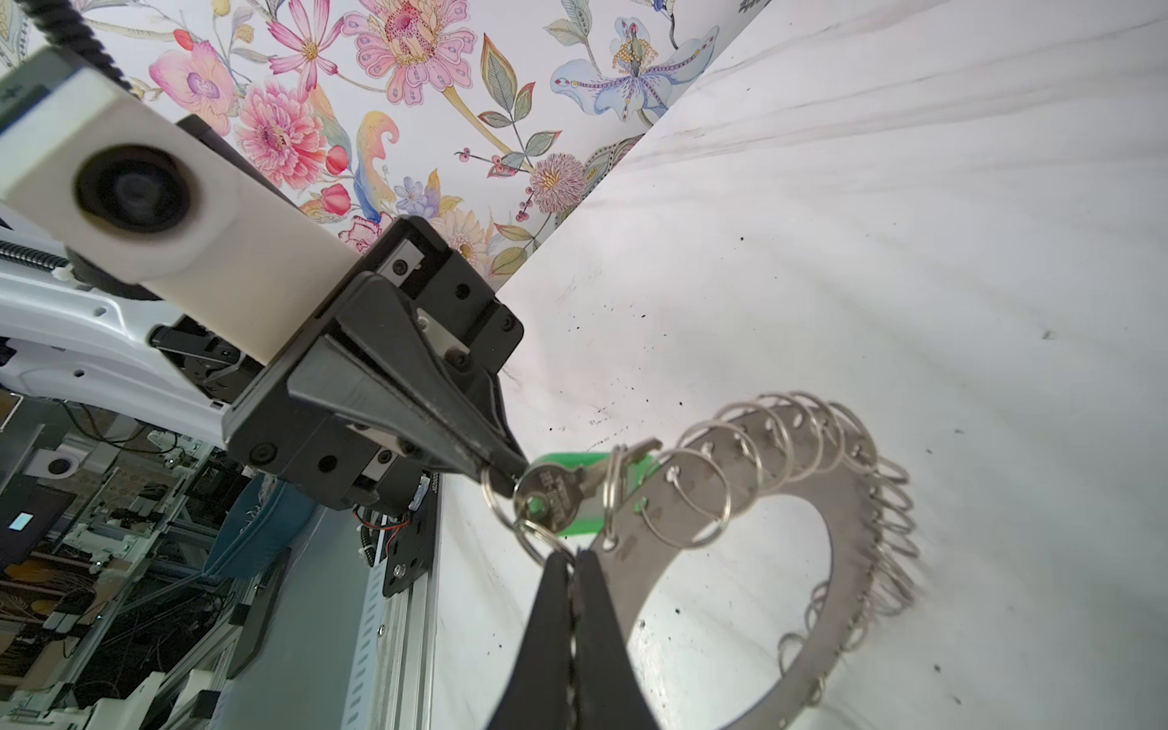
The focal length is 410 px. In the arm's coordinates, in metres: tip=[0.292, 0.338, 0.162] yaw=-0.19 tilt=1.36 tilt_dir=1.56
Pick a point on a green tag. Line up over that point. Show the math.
Green tag: pixel (572, 527)
Going straight down, the gripper lands at: (632, 609)
Offset right in the image ≈ -0.003 m
Offset up in the image ≈ 0.015 m
Image right, in the arm's axes = (cos(yaw), sin(yaw)) = (cos(-0.19), sin(-0.19)) = (0.982, -0.189)
Image up, in the arm's axes = (-sin(yaw), cos(yaw)) = (0.189, 0.982)
Move = offset right × image right + offset up × image up = -0.003 × (0.982, -0.189) + 0.015 × (0.189, 0.982) = (0.000, 0.015) m
Target = tip + move = (0.292, 0.338) + (0.000, 0.015) = (0.292, 0.353) m
Length of the move = √(0.000² + 0.015²) = 0.015 m
Lined up to begin with (within 0.02 m)? 0.015 < 0.02, so yes
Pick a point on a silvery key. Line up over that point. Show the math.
Silvery key: pixel (553, 491)
Going straight down, the gripper lands at: (632, 609)
Offset right in the image ≈ -0.002 m
Offset up in the image ≈ 0.021 m
Image right, in the arm's axes = (cos(yaw), sin(yaw)) = (cos(-0.19), sin(-0.19)) = (0.982, -0.189)
Image up, in the arm's axes = (-sin(yaw), cos(yaw)) = (0.189, 0.982)
Move = offset right × image right + offset up × image up = -0.002 × (0.982, -0.189) + 0.021 × (0.189, 0.982) = (0.002, 0.021) m
Target = tip + move = (0.292, 0.338) + (0.002, 0.021) = (0.294, 0.359) m
Length of the move = √(0.002² + 0.021²) = 0.021 m
Lined up to begin with (within 0.02 m)? 0.021 ≥ 0.02, so no
